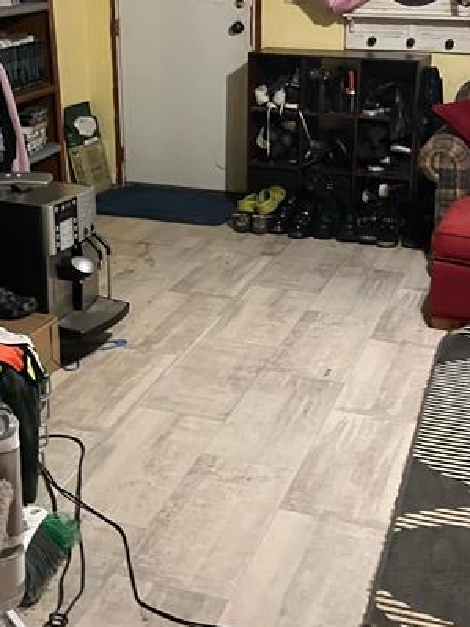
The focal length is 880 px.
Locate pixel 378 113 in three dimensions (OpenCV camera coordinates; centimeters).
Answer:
(78, -109, 473)

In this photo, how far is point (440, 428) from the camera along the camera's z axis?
2.94 metres

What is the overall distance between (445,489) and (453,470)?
103 millimetres

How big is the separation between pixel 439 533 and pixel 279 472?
1.70 ft

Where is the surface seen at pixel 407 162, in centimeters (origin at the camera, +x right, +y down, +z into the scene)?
(94, -82, 472)

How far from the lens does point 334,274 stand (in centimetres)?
432

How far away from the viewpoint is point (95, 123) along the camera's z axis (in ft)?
17.9

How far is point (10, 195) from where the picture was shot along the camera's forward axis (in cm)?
324

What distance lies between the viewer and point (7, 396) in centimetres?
239

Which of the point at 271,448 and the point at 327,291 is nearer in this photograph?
the point at 271,448

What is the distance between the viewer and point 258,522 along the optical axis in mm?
2520

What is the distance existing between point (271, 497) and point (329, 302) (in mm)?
1510

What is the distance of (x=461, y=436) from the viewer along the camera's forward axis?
2.89 m

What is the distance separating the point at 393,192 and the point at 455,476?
2439 mm

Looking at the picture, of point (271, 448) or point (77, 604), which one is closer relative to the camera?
point (77, 604)

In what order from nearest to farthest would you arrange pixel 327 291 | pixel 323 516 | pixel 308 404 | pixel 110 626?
pixel 110 626 < pixel 323 516 < pixel 308 404 < pixel 327 291

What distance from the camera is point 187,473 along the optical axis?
107 inches

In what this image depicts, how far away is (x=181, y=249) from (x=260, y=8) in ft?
5.31

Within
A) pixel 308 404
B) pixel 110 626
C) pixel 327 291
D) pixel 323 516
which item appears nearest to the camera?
pixel 110 626

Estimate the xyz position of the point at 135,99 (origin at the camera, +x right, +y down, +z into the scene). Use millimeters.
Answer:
(-636, -1370, 5528)

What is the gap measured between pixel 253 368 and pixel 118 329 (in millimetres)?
650

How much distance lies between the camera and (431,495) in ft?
8.54
